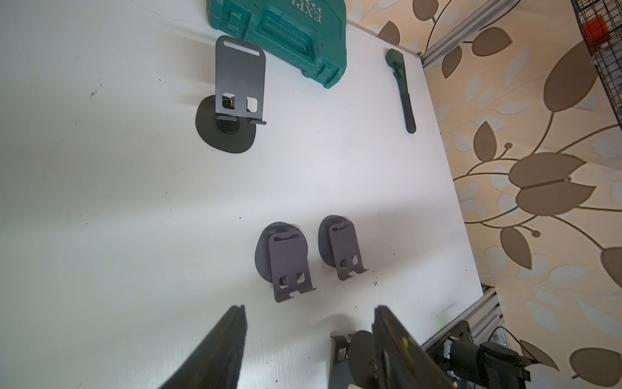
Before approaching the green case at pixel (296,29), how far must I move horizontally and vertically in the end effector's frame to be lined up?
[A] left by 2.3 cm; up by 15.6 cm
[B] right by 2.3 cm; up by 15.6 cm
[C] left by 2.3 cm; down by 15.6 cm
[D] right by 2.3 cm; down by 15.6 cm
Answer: [A]
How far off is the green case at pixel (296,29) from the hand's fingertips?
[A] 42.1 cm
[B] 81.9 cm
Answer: [A]
